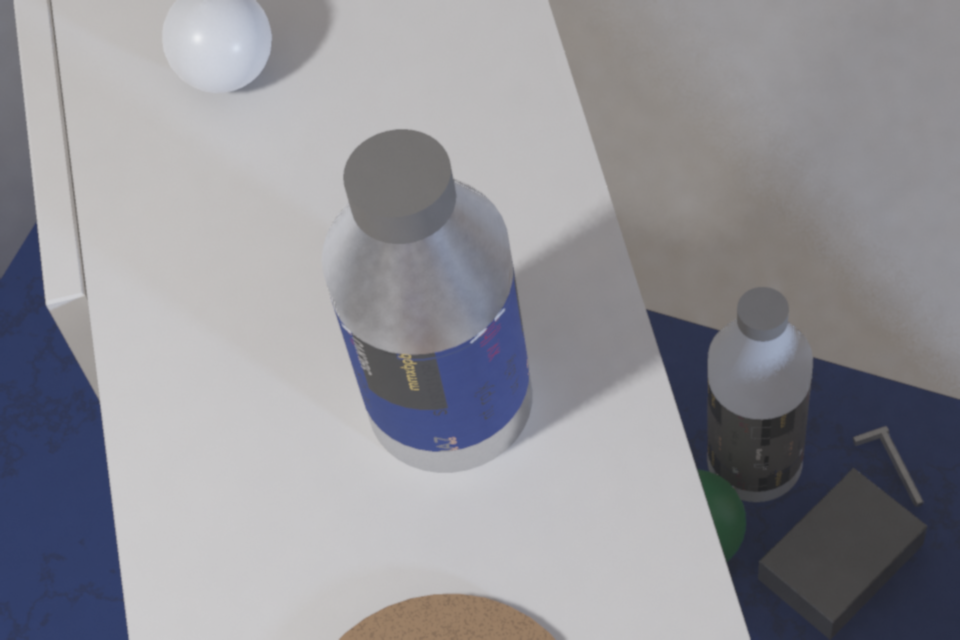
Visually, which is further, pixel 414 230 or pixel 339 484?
pixel 339 484

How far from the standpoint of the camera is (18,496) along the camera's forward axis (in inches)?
50.99

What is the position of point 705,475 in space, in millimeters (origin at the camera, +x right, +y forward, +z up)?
(143, 1185, -99)

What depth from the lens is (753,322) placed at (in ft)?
3.565

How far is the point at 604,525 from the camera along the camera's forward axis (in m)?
0.591

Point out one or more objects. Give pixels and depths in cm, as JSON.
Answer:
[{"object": "ball", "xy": [216, 42], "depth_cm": 66.8}, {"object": "bottle", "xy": [428, 306], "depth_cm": 52.8}]

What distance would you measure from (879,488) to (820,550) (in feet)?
0.194

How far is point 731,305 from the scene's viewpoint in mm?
2261

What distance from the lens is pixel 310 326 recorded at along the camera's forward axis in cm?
64.1

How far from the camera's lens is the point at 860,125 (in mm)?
2382

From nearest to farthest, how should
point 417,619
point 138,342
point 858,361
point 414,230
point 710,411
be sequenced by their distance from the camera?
point 414,230
point 417,619
point 138,342
point 710,411
point 858,361

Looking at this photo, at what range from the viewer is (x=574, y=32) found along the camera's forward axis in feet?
8.236

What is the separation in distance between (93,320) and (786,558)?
642 millimetres

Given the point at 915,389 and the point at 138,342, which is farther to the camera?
the point at 915,389

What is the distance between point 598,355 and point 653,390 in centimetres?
2.3

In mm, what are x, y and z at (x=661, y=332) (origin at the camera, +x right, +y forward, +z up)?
(128, 1312, -9)

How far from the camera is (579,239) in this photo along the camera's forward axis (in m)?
0.649

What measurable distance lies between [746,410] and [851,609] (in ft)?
0.493
